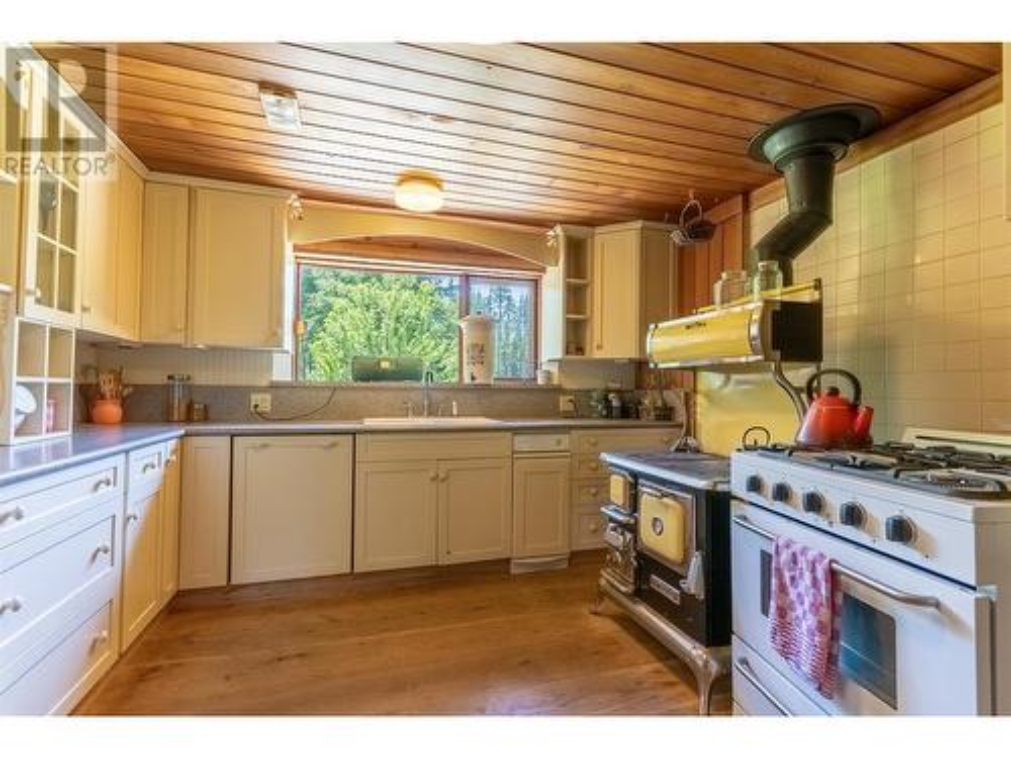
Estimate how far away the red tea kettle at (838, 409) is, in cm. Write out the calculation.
Edge pixels: (831, 367), (831, 449)
Real size ≈ 27.3 cm
Apparent size = 449 - 367 = 82 px
Focal length ≈ 520 px
Distance = focal length · real size / apparent size = 520 · 27.3 / 82 = 173.1 cm
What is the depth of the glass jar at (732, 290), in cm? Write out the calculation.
Edge pixels: (729, 270), (729, 303)
Real size ≈ 15.0 cm
Apparent size = 303 - 270 = 33 px
Distance = focal length · real size / apparent size = 520 · 15.0 / 33 = 236.4 cm
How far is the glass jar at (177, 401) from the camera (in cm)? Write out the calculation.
Edge pixels: (178, 373), (180, 422)
Real size ≈ 26.9 cm
Apparent size = √((180 - 178)² + (422 - 373)²) = 49 px
Distance = focal length · real size / apparent size = 520 · 26.9 / 49 = 285.5 cm
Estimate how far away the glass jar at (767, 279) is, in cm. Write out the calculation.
Edge pixels: (767, 260), (767, 294)
Real size ≈ 14.3 cm
Apparent size = 294 - 260 = 34 px
Distance = focal length · real size / apparent size = 520 · 14.3 / 34 = 218.7 cm
